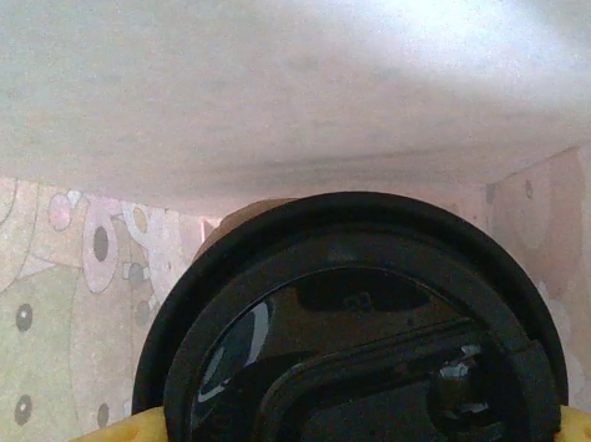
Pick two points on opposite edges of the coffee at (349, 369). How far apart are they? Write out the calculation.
True size ≈ 8.1 cm
Edge pixels: (139, 369), (564, 369)
Size in pixels = 564 - 139 = 425 px
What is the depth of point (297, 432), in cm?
8.3
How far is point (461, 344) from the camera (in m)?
0.084
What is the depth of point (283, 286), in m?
0.085
